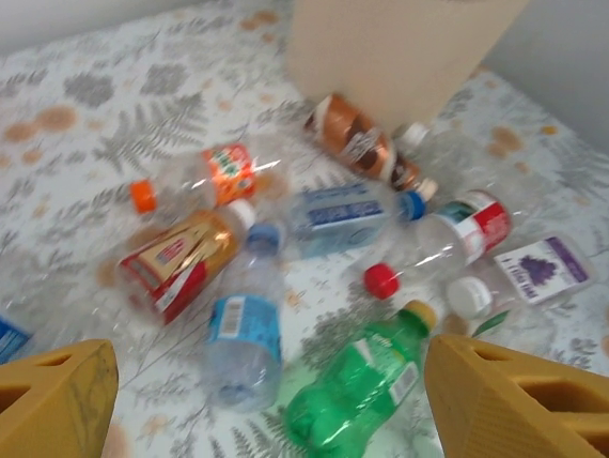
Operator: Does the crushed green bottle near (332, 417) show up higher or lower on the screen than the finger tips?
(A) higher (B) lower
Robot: (B)
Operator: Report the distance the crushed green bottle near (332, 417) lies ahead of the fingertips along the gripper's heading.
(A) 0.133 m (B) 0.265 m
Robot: (A)
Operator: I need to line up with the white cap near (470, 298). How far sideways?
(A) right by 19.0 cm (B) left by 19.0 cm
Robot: (A)
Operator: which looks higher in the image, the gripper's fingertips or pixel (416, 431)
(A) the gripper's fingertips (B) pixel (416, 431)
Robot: (A)
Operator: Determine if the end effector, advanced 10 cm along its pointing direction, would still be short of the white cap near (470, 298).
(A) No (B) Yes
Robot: (B)
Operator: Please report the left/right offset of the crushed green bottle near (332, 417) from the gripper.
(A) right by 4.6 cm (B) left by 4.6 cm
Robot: (A)
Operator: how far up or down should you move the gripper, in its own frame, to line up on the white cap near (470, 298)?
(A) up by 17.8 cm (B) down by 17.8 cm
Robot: (B)
